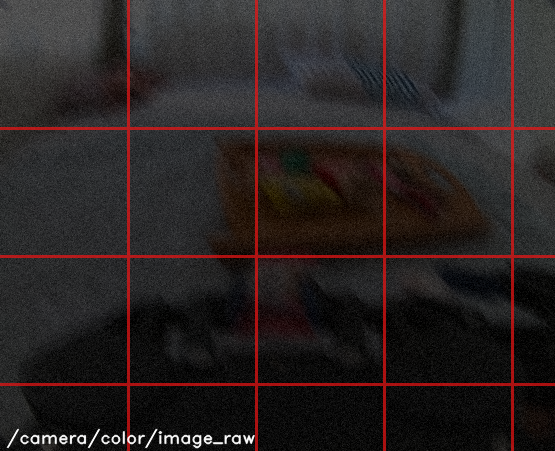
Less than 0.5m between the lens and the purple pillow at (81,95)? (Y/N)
N
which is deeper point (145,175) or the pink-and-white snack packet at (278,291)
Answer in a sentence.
Point (145,175) is the farther one.
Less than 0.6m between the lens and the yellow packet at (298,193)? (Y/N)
Y
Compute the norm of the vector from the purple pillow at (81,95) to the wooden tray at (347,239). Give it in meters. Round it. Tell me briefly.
Around 1.17m.
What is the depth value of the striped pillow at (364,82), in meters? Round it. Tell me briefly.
About 1.09m from the camera.
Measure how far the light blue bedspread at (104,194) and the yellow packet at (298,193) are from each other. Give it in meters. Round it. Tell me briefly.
roughly 0.25m
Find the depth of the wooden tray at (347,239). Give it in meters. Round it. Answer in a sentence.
The wooden tray at (347,239) sits about 0.23m away.
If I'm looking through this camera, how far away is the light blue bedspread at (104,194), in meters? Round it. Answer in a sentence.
It's 0.29m away.
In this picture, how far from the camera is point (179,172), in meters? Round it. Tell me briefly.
0.34m, roughly.
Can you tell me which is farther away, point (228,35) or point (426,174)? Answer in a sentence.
That's point (228,35).
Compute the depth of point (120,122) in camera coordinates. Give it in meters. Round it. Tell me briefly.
Roughly 0.60m from the viewpoint.
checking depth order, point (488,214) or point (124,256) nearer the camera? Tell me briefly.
Going with point (124,256).
